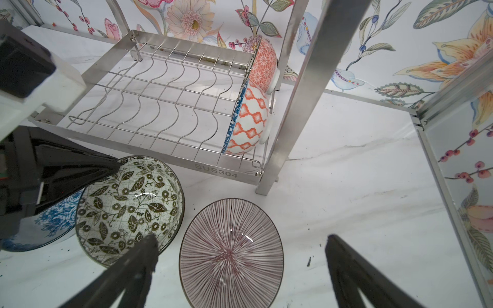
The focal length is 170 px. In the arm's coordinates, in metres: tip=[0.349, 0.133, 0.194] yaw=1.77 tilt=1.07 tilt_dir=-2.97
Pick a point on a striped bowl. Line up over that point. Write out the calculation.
Striped bowl: pixel (230, 256)
Going straight down, the gripper lands at: (231, 261)
Offset right in the picture ≈ 0.000 m
Offset up in the picture ≈ 0.005 m
Picture right, in the arm's axes = (cos(yaw), sin(yaw)) = (cos(1.77), sin(1.77)) = (-0.198, 0.980)
Picture up, in the arm's axes = (-sin(yaw), cos(yaw)) = (-0.980, -0.198)
Move = offset right × picture right + offset up × picture up = 0.000 × (-0.198, 0.980) + 0.005 × (-0.980, -0.198) = (-0.005, -0.001) m
Goal = tip + move = (0.349, 0.133) + (-0.005, -0.001) = (0.344, 0.132) m
Length of the move = √((-0.005)² + (-0.001)²) = 0.005 m
Lined up already (within 0.02 m)? 0.005 < 0.02, so yes
